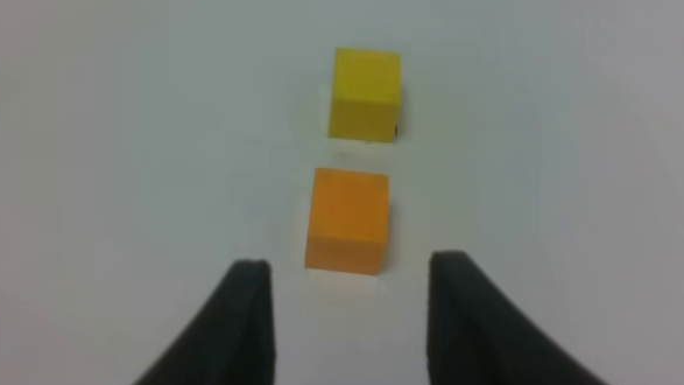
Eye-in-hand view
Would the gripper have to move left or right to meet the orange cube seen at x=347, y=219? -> Right.
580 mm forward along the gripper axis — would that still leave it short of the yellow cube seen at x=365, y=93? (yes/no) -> No.
